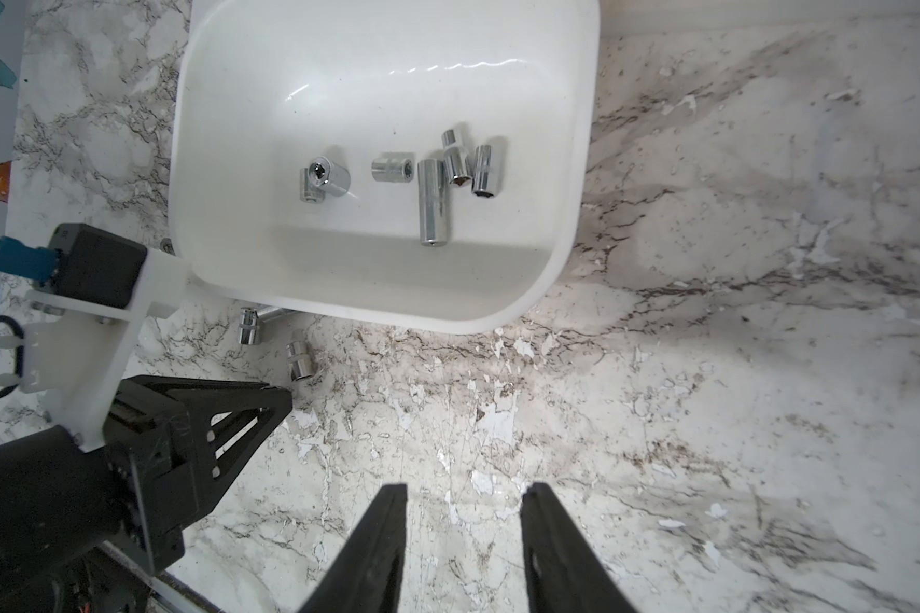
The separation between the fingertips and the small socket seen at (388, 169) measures 19 cm.
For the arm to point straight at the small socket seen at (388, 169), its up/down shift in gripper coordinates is 6 cm up.
